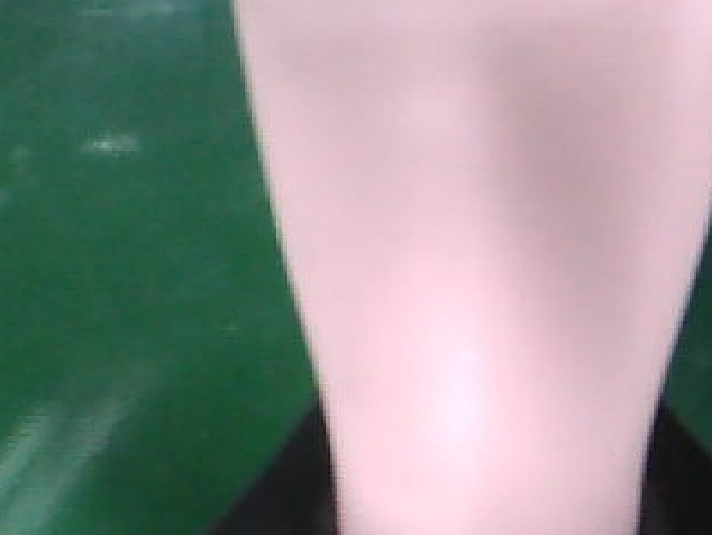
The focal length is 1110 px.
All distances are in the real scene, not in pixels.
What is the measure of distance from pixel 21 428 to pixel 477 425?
103 millimetres

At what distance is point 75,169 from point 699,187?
0.094 m

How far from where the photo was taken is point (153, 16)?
145 millimetres

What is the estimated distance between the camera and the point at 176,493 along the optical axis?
0.560 ft

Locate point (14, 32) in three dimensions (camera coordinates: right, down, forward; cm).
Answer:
(-4.4, -3.1, 14.8)

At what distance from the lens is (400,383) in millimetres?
85

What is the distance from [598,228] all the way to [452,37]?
18 mm

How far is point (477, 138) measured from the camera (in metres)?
0.077

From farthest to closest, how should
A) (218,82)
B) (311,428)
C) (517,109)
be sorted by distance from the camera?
1. (218,82)
2. (311,428)
3. (517,109)

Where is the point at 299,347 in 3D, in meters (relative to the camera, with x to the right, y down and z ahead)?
(-0.008, 0.011, 0.160)

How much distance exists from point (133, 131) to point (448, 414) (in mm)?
81

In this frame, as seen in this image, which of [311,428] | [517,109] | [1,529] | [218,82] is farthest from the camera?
[1,529]

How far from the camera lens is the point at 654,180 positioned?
8.1cm

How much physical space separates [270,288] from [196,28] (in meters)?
0.037

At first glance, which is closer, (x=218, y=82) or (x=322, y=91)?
(x=322, y=91)

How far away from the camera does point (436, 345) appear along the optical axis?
3.28 inches

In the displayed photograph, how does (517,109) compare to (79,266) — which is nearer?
(517,109)

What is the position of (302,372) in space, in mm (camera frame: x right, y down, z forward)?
(-7, 15, 161)

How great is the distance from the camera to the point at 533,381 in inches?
3.26

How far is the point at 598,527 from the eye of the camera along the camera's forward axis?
0.088m

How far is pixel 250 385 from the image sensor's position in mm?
163
